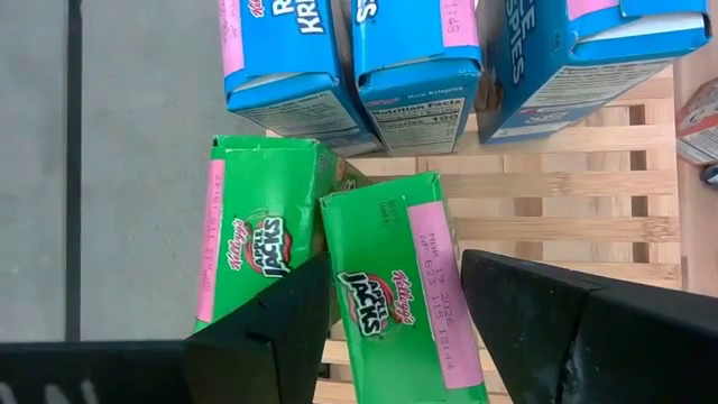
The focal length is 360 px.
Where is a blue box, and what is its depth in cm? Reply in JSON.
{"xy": [417, 52], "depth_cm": 11.1}
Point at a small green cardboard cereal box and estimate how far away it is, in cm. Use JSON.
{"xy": [273, 173], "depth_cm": 11.8}
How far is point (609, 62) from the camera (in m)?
0.106
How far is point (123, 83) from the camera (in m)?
1.481
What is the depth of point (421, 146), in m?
0.199
